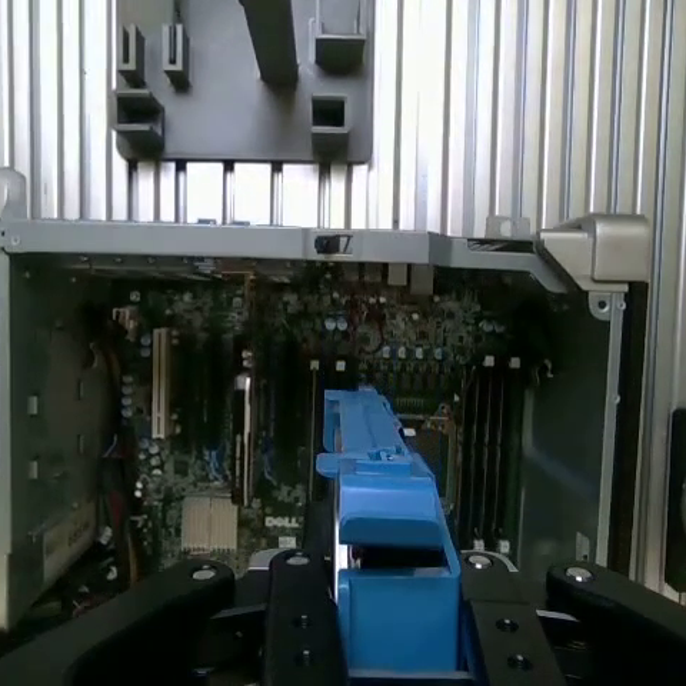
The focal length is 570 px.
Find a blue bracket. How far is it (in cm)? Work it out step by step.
Position in the image: (399, 610)
Edges: (338, 538), (444, 522)
Size in pixels = √((444 - 338)² + (538 - 522)²) = 107 px
Real size ≈ 2.1 cm
Distance from the camera = focal length · real size / size in pixels = 570 · 2.1 / 107 = 11.2 cm
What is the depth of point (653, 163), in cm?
46.3
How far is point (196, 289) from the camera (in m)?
0.451
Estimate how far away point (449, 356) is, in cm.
45.4
